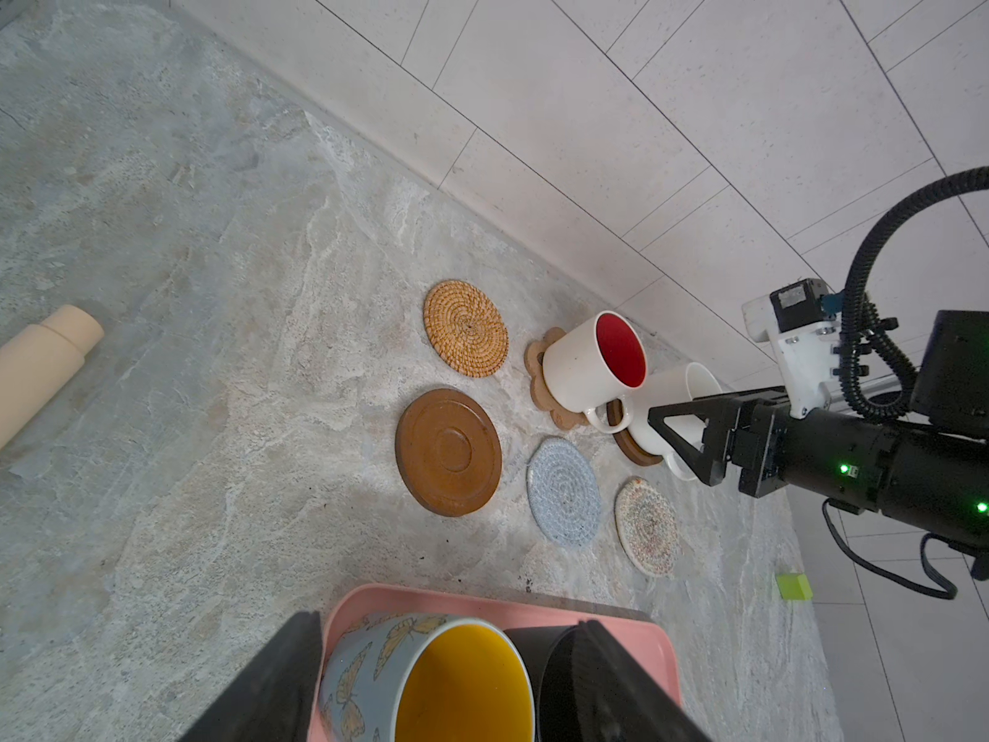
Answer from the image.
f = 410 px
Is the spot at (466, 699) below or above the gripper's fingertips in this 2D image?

below

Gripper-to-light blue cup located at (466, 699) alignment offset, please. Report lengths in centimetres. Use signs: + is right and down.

1.3, 18.7

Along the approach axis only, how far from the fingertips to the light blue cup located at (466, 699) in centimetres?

9.1

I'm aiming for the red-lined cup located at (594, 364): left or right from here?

right

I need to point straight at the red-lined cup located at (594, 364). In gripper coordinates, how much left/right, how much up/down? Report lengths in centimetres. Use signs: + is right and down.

15.2, 7.6

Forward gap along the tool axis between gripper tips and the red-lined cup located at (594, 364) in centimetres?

32.5

